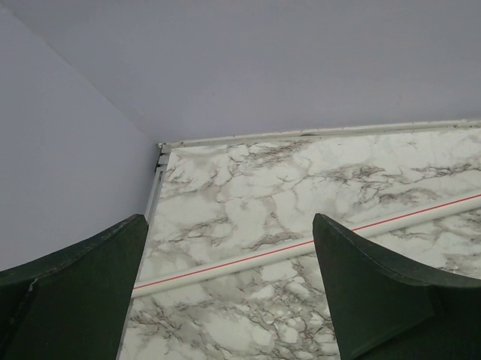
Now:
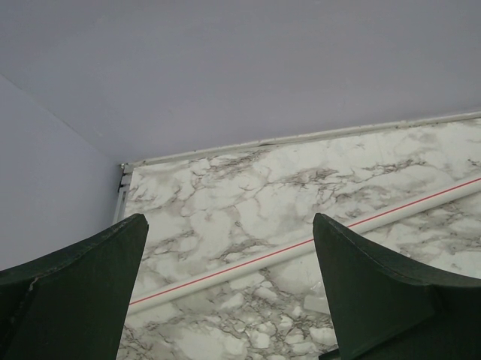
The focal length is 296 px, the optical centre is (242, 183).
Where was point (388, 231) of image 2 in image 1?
[435, 239]
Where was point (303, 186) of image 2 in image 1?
[345, 182]
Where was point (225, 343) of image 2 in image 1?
[253, 333]
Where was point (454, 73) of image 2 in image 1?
out of view
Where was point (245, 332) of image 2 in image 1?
[273, 325]
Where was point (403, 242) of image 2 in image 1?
[452, 253]
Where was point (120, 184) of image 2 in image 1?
[157, 164]
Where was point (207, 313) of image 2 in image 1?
[236, 301]
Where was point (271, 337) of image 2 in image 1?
[300, 333]
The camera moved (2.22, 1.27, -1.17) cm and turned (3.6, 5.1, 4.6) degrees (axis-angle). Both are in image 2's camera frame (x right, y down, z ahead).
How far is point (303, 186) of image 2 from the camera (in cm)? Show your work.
In image 1: (345, 182)
Lens distortion: small
Without the rotation = (345, 182) rotated by (-3.6, -5.1, -4.6) degrees = (317, 193)
Parallax in x = 317 - 303 = 14 px
Pixels from centre = 317 - 242 = 75 px
Depth = (focal length · move right - pixels from centre · move ahead) / parallax = (296 · 2.22 - 75 · (-1.17)) / 14 = (657.12 - (-87.75)) / 14 = 744.87 / 14 = 53.2 cm
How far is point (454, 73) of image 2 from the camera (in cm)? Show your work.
In image 1: out of view, so can't triangulate
Depth by eye ≈ 44.6 cm
